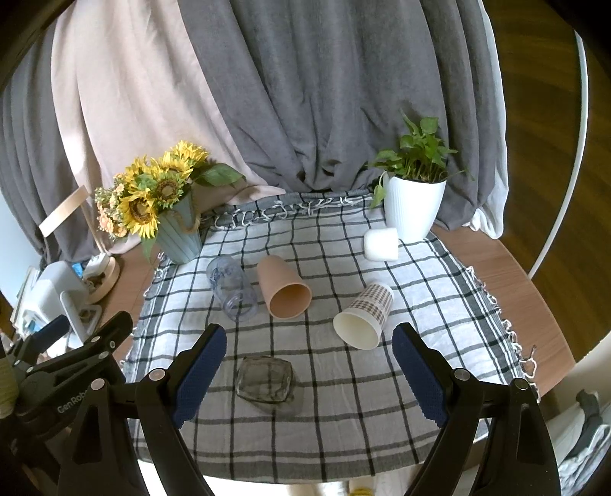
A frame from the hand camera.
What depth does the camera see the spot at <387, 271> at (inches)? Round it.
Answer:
17 in.
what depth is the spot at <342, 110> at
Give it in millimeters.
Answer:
425 mm.
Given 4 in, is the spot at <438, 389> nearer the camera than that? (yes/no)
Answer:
Yes.
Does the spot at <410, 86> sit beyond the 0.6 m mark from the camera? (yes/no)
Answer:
No.
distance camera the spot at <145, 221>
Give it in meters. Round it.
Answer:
0.35 m.
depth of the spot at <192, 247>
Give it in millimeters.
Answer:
509 mm.
